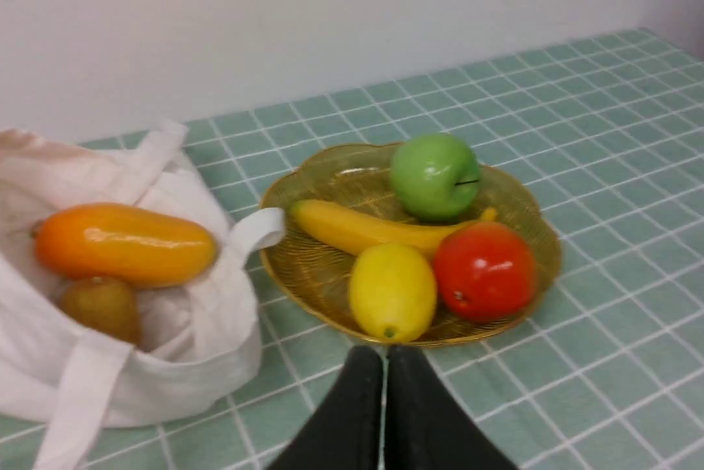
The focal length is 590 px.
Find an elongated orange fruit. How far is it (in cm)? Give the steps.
Location: (123, 243)
Opposite edges: (121, 280), (130, 206)
Span in the image = √((130 - 121)² + (280 - 206)²) = 75 px
True span ≈ 5.0 cm
Distance from the camera = focal length × true span / span in the image = 590 × 5.0 / 75 = 39.3 cm
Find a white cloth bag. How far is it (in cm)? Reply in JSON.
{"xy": [167, 386], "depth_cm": 31.8}
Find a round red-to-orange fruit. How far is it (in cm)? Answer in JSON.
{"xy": [485, 270], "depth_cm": 41.1}
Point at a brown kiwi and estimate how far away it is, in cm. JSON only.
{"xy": [100, 308], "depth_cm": 37.5}
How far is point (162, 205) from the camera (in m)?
0.44
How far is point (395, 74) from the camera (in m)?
0.75
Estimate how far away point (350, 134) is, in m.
0.64
